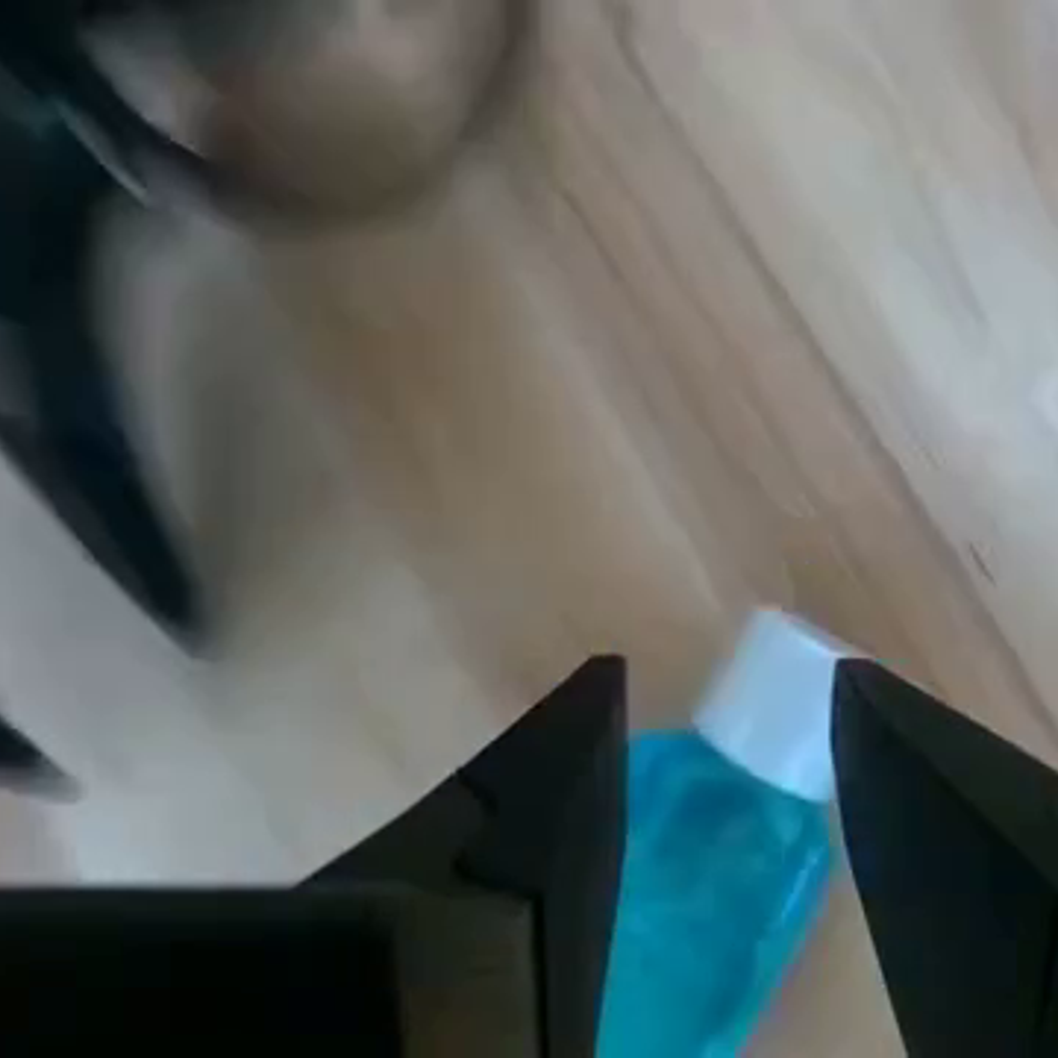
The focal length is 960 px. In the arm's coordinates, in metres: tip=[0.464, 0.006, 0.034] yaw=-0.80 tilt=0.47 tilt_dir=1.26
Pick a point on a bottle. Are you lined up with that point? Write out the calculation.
Bottle: at (736, 777)
Spot straight below the gripper: (761, 670)
Offset right in the image ≈ -0.003 m
Offset up in the image ≈ -0.015 m
Image right, in the arm's axes = (cos(yaw), sin(yaw)) = (cos(-0.80), sin(-0.80)) = (0.697, -0.717)
Image up, in the arm's axes = (-sin(yaw), cos(yaw)) = (0.717, 0.697)
Move = offset right * image right + offset up * image up = -0.003 * (0.697, -0.717) + (-0.015) * (0.717, 0.697) = (-0.013, -0.008) m
Goal = tip + move = (0.464, 0.006) + (-0.013, -0.008) = (0.451, -0.002) m
Length of the move = sqrt((-0.013)^2 + (-0.008)^2) = 0.015 m
Lined up (within 0.02 m)? 0.015 < 0.02, so yes
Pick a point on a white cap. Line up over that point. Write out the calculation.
White cap: at (762, 718)
Spot straight below the gripper: (761, 670)
Offset right in the image ≈ 0.001 m
Offset up in the image ≈ -0.006 m
Image right, in the arm's axes = (cos(yaw), sin(yaw)) = (cos(-0.80), sin(-0.80)) = (0.697, -0.717)
Image up, in the arm's axes = (-sin(yaw), cos(yaw)) = (0.717, 0.697)
Move = offset right * image right + offset up * image up = 0.001 * (0.697, -0.717) + (-0.006) * (0.717, 0.697) = (-0.004, -0.005) m
Goal = tip + move = (0.464, 0.006) + (-0.004, -0.005) = (0.460, 0.001) m
Length of the move = sqrt((-0.004)^2 + (-0.005)^2) = 0.006 m
Already lined up (within 0.02 m)? 0.006 < 0.02, so yes
